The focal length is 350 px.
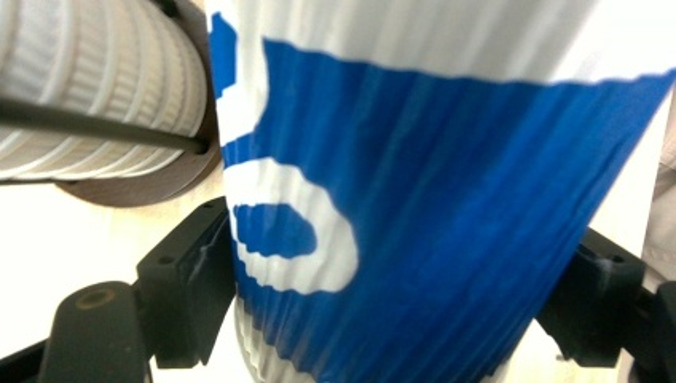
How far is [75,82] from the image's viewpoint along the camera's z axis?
3.40 inches

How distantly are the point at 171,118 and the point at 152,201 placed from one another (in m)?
0.049

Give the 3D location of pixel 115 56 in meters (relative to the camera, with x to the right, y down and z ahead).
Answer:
(-0.063, -0.038, 0.098)

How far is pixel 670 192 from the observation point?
0.812 feet

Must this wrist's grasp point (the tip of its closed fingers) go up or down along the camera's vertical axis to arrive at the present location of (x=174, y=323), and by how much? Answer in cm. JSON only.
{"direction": "down", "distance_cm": 1.8}

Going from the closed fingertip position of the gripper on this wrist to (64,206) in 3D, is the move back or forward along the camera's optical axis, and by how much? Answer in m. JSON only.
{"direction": "forward", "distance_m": 0.060}

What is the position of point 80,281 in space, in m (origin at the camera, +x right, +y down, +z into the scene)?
(-0.130, 0.046, 0.173)

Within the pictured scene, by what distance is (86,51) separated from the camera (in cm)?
8.8

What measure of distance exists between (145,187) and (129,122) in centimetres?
5.9

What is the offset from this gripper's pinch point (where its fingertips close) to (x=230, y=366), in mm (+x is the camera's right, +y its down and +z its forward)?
(-62, 77, 51)

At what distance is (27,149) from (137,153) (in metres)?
0.042

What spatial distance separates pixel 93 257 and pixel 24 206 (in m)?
0.043

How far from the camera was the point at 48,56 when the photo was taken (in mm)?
78

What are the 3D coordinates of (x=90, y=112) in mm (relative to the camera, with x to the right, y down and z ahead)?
(-68, -21, 94)

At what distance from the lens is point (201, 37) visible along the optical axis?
15.8 centimetres

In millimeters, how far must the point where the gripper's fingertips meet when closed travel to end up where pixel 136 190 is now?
116

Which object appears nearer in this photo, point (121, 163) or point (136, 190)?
point (121, 163)

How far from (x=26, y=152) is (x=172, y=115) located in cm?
5.0

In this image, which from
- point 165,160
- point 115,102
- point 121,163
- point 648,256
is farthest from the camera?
point 648,256

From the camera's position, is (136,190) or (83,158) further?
(136,190)

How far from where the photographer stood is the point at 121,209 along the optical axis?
17.2 cm

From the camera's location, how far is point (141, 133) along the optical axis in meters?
0.109

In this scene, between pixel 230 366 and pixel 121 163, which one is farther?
pixel 230 366

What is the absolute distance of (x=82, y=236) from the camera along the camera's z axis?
17.3cm

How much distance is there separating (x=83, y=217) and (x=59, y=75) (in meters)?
0.117

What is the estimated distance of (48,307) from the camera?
0.571 feet

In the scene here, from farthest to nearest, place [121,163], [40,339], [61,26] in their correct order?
1. [40,339]
2. [121,163]
3. [61,26]
